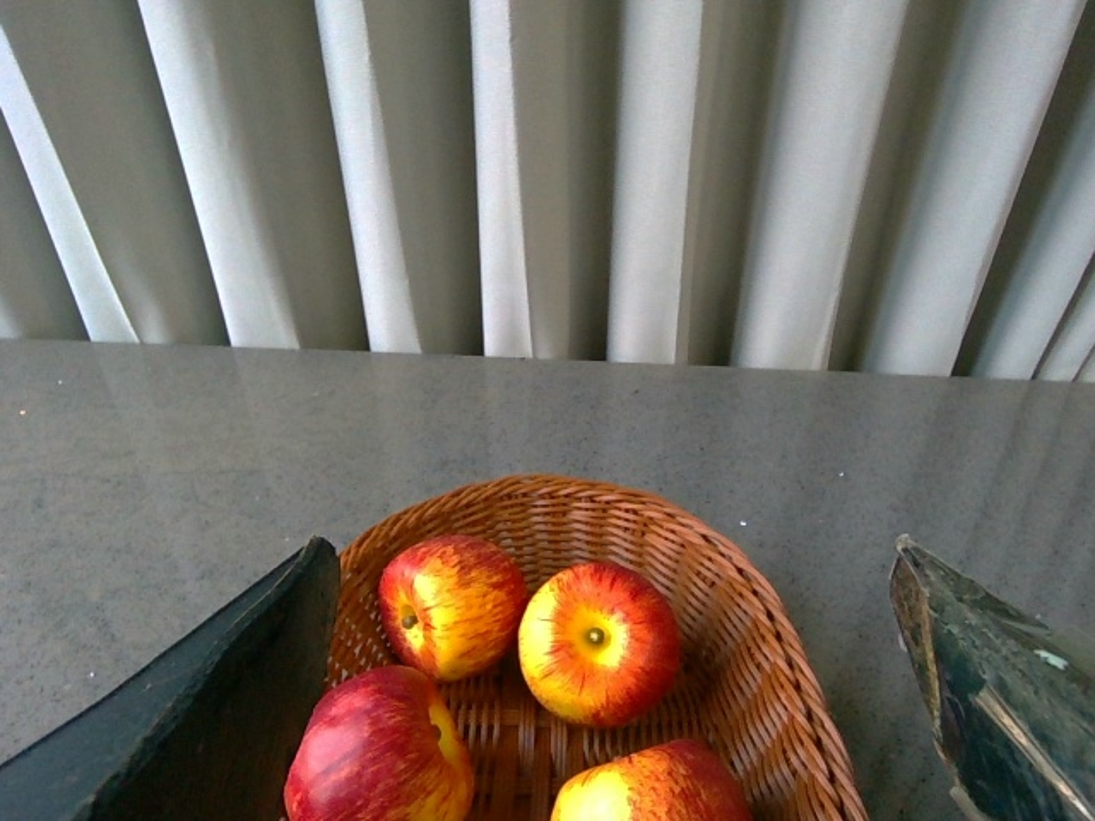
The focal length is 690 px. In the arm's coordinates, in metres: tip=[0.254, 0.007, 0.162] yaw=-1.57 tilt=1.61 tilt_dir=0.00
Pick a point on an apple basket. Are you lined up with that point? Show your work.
Apple basket: at (746, 696)
Spot straight below the gripper: below the image
Error right in the image ~ 0.086 m
Error up in the image ~ 0.131 m
Image right, in the arm's axes = (cos(yaw), sin(yaw)) = (cos(-1.57), sin(-1.57)) = (0.001, -1.000)
Image up, in the arm's axes = (-sin(yaw), cos(yaw)) = (1.000, 0.001)
Move = error right * image right + error up * image up = 0.086 * (0.001, -1.000) + 0.131 * (1.000, 0.001) = (0.131, -0.086) m
Target = tip + move = (0.254, 0.007) + (0.131, -0.086) = (0.385, -0.079) m
Distance to move = sqrt(0.131**2 + (-0.086)**2) = 0.157 m
Lined up (within 0.02 m)? 0.157 >= 0.02, so no
